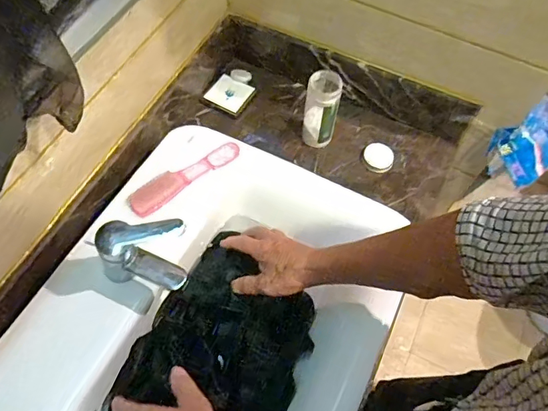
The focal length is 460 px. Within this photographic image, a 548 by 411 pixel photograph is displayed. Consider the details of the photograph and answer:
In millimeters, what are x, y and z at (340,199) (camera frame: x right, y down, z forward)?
(106, -10, 729)

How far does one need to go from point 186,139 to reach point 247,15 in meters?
0.314

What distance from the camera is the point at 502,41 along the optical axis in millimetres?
736

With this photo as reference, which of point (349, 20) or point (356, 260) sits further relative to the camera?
point (349, 20)

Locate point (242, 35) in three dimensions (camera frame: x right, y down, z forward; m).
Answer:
(-0.062, -0.341, 0.917)

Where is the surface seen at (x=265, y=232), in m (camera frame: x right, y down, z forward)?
(-0.012, 0.040, 0.674)

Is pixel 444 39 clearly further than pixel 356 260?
Yes

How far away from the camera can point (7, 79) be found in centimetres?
46.9

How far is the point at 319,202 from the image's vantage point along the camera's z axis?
0.729 meters

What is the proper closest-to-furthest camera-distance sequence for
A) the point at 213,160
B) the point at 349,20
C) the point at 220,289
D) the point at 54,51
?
the point at 54,51 < the point at 220,289 < the point at 213,160 < the point at 349,20

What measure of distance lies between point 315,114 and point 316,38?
0.485 ft

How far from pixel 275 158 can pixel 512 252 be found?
1.409ft

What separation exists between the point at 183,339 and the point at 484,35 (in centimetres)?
66.8

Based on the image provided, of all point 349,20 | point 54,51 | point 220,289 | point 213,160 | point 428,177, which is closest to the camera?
point 54,51

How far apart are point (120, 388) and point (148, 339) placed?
0.233 feet

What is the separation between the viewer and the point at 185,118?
87.1 cm

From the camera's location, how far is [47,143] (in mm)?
595

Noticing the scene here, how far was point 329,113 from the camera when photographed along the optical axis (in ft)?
2.795

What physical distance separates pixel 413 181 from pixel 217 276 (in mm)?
431

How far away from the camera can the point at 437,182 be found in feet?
2.988

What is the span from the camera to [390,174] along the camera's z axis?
87.8 cm

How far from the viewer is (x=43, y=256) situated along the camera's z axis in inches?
28.20

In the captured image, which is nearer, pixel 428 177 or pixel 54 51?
pixel 54 51
